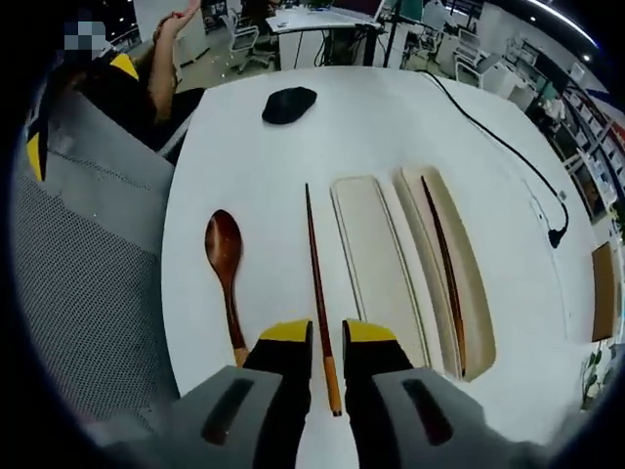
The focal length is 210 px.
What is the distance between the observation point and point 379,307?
16.7 cm

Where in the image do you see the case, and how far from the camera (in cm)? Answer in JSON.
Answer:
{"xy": [470, 284], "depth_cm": 15.9}

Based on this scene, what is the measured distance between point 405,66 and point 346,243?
314.0cm

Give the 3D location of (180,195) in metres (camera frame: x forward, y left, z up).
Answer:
(0.215, 0.184, 0.040)

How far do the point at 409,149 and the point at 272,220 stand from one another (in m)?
0.206

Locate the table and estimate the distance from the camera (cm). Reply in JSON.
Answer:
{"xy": [382, 127], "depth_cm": 27.6}

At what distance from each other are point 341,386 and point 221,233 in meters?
0.176

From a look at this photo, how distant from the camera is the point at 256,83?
34.5cm

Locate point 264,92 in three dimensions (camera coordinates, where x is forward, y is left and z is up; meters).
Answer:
(0.323, 0.115, 0.259)

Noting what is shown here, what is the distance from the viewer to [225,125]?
27.6 cm

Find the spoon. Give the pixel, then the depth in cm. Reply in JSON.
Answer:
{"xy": [226, 264], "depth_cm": 17.1}

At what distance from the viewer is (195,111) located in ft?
1.003

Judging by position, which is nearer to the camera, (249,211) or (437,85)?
(249,211)

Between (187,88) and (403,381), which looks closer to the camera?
(403,381)

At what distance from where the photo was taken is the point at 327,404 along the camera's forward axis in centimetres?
12.8

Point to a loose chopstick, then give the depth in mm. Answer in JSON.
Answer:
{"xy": [316, 269], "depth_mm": 182}

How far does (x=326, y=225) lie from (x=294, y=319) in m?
0.095

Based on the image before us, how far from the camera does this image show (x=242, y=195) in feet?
0.706

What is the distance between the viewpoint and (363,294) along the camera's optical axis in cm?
17.3

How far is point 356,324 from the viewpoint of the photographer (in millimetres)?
95

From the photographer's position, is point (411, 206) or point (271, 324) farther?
point (411, 206)

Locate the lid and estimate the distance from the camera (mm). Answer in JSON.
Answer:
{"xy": [375, 264], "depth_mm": 185}
